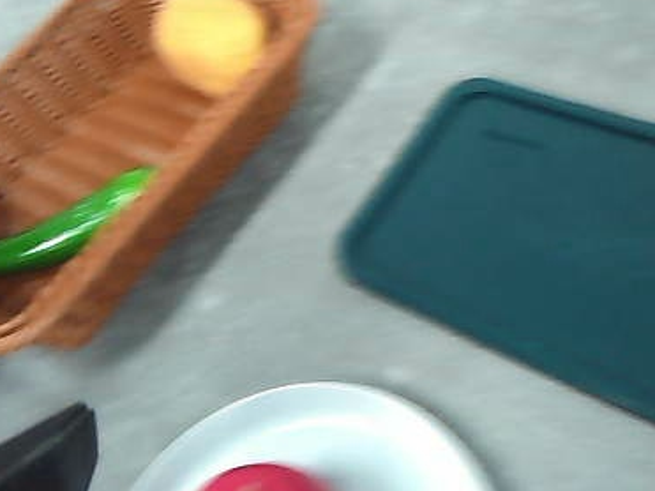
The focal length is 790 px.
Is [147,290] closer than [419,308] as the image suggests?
No

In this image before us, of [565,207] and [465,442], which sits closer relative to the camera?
[465,442]

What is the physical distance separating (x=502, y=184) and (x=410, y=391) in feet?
0.432

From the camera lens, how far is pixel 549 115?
46.2 centimetres

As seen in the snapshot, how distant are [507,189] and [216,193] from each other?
0.607 ft

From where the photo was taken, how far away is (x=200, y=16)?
501mm

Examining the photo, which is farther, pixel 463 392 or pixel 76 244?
pixel 76 244

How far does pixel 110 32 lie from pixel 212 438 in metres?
0.326

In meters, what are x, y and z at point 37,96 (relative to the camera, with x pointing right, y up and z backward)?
(-0.196, 0.102, -0.559)

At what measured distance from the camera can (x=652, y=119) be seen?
17.37 inches

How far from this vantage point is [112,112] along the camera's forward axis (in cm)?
57.6

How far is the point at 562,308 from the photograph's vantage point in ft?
1.276

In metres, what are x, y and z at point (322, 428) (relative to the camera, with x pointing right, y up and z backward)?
(-0.002, -0.089, -0.390)

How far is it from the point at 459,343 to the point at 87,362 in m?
0.213

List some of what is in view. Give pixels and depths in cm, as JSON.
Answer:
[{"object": "tray", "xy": [638, 256], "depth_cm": 39.2}, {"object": "basket", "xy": [75, 115], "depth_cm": 57.9}]

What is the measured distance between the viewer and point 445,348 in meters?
0.401

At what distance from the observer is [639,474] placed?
338mm

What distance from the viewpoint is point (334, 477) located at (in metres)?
0.375
